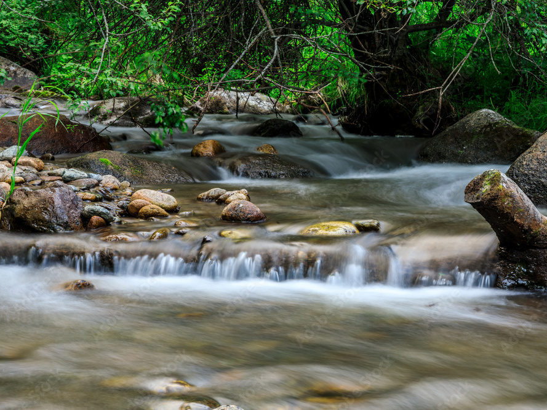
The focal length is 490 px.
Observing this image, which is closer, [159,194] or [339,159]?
[159,194]

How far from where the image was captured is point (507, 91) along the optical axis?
8444mm

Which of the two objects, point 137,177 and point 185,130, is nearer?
point 185,130

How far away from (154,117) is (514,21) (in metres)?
6.73

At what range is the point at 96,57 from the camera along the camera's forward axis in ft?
15.3

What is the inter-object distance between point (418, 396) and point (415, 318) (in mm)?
916

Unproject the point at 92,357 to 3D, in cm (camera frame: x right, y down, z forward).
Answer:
(-79, 67, 214)

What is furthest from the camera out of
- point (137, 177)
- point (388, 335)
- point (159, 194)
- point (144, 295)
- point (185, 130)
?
point (137, 177)

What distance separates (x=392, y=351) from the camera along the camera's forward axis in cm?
229

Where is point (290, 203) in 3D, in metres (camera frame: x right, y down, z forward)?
(0.19, -0.01, 5.35)

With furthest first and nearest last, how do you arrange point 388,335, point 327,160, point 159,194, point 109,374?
point 327,160
point 159,194
point 388,335
point 109,374

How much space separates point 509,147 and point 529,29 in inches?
76.6

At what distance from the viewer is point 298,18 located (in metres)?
6.56

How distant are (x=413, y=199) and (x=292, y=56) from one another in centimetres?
255

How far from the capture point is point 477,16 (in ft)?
19.4

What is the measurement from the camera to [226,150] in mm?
8432

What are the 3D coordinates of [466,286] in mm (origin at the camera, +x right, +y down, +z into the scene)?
(1272, 535, 3173)

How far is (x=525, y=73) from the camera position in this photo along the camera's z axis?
25.2 feet

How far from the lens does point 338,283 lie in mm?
3355

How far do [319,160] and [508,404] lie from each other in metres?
6.43

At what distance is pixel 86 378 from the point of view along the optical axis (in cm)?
190

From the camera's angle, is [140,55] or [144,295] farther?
[140,55]

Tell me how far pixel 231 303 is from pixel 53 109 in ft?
27.0
